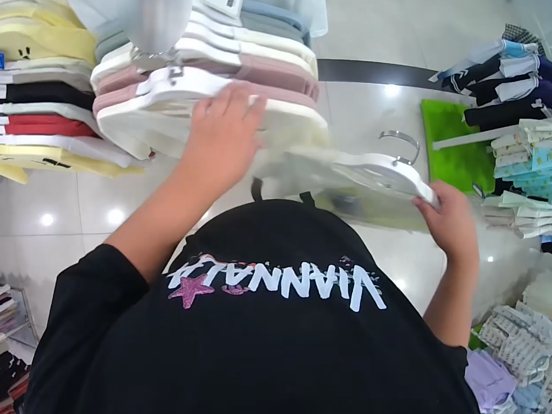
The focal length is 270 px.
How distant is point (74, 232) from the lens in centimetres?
158.1

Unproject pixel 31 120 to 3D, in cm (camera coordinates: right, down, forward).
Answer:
(-53.4, -20.1, 39.4)

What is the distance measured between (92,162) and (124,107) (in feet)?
0.863

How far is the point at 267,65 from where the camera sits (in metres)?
0.427

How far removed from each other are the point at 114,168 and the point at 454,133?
2019 millimetres

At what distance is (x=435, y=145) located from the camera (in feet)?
4.651

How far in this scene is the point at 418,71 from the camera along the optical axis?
1633mm

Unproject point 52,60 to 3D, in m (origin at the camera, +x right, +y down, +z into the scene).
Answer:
(-0.511, -0.364, 0.407)

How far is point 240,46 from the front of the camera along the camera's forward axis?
396 millimetres

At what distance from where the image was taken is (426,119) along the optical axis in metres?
1.533

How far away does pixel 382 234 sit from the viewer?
1630 mm

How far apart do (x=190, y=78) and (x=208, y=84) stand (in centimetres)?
2.9

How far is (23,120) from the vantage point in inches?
15.15

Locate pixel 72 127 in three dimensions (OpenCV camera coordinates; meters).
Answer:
(-0.444, -0.183, 0.458)

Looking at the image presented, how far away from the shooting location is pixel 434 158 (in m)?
1.471
